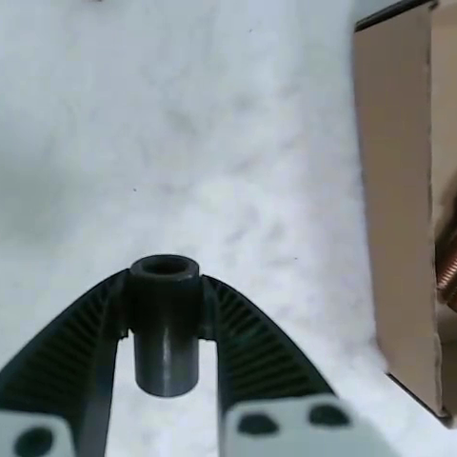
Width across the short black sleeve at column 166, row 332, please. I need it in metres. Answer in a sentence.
It's about 0.021 meters across.
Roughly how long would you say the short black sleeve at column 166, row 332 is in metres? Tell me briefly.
Approximately 0.042 meters.
